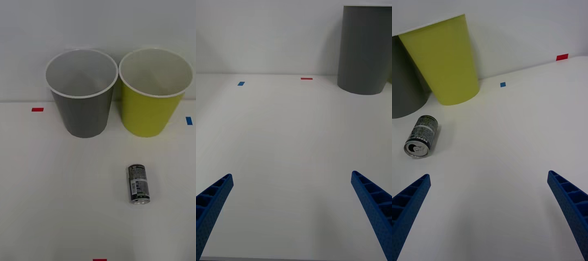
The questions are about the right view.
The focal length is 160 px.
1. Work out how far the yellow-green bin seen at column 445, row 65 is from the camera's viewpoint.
That's 44.5 centimetres.
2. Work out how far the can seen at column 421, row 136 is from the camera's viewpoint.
That's 34.5 centimetres.
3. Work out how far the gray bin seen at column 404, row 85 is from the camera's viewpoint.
That's 50.9 centimetres.
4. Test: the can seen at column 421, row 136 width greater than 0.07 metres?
no
